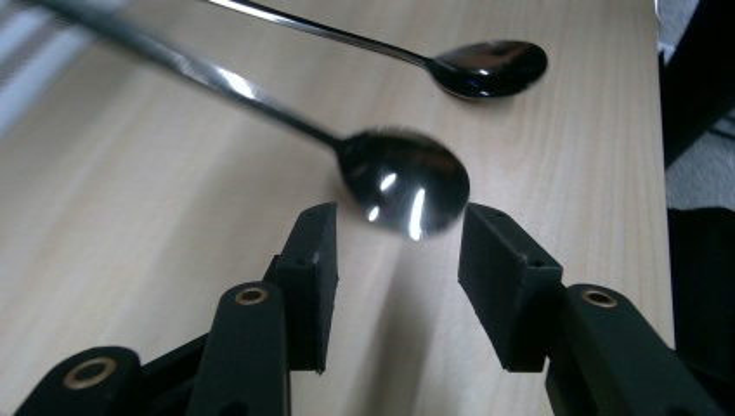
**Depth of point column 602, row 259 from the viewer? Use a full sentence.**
From the lens, point column 602, row 259 is about 14.7 cm away.

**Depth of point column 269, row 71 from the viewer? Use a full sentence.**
From the lens, point column 269, row 71 is about 17.2 cm away.

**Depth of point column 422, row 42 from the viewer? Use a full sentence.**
From the lens, point column 422, row 42 is about 18.9 cm away.

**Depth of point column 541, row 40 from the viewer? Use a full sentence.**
From the lens, point column 541, row 40 is about 19.7 cm away.

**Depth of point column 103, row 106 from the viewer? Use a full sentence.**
From the lens, point column 103, row 106 is about 15.6 cm away.

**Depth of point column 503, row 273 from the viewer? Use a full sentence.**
From the lens, point column 503, row 273 is about 7.7 cm away.

